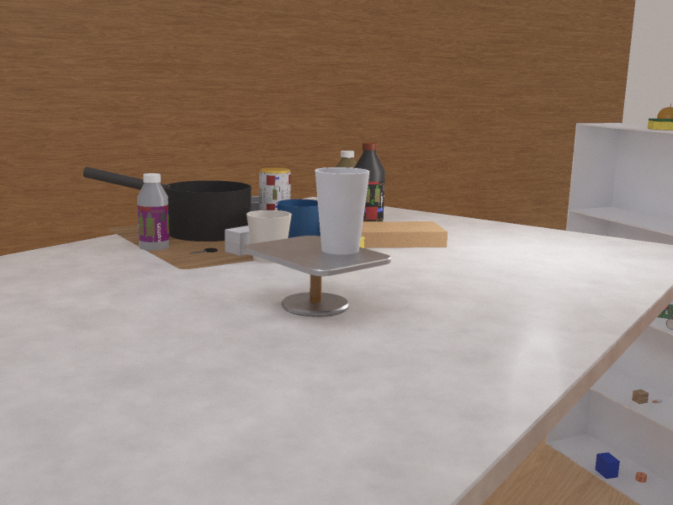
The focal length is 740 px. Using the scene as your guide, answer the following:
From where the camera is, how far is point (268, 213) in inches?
51.54

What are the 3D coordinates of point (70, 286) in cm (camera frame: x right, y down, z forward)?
(-39.5, 5.1, 110.2)

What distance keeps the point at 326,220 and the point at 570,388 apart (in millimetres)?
381

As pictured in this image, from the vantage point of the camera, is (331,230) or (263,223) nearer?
(331,230)

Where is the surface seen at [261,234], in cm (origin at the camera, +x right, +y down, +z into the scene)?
(-12.7, -3.0, 125.0)

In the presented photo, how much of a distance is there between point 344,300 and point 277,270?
218 mm

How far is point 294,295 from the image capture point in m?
1.058

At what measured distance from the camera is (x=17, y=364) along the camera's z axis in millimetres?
803

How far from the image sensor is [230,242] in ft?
4.345

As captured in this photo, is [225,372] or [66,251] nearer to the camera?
[225,372]

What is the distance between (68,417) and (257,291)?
44.4 cm

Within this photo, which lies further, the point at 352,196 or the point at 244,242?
the point at 244,242

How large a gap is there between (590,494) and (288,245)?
1.701 metres

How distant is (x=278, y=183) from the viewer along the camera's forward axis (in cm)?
152.4

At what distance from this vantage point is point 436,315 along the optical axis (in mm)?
1009

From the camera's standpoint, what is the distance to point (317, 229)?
1.381 metres

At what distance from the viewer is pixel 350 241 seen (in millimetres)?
995
